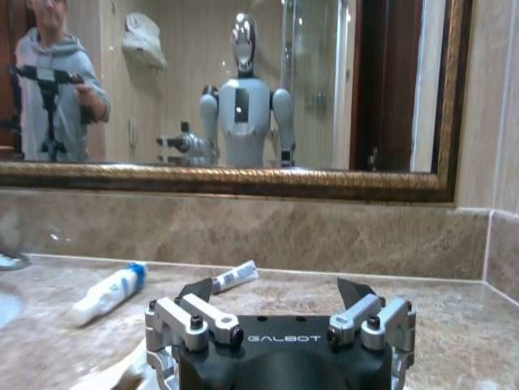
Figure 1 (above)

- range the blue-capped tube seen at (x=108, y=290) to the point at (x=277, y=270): 339 mm
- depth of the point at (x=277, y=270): 612 mm
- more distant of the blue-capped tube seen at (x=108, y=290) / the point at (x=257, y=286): The point at (x=257, y=286)
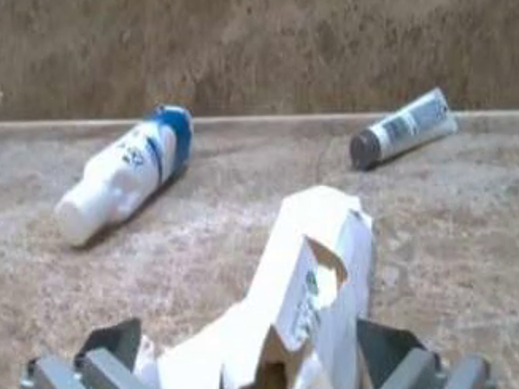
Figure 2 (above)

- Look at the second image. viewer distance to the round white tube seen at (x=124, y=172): 352 mm
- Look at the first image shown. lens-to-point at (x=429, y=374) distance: 336 mm
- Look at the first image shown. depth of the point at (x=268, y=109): 1437 mm
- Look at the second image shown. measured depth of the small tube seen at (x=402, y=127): 420 mm
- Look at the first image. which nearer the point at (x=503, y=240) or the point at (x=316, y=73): The point at (x=503, y=240)
